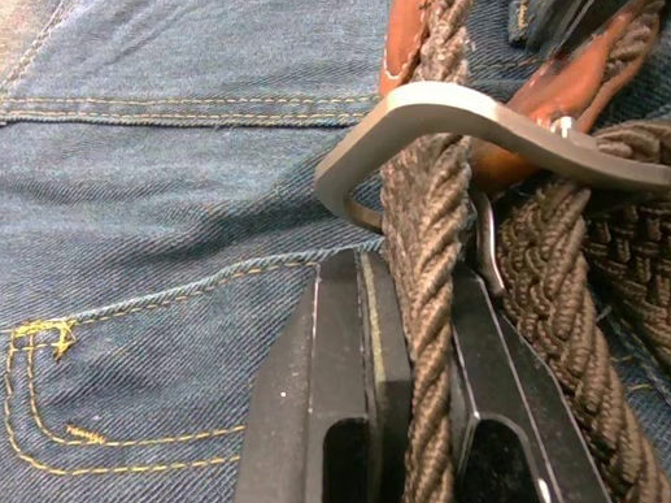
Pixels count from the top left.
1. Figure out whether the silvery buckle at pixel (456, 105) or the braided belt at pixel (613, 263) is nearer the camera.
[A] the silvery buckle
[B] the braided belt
A
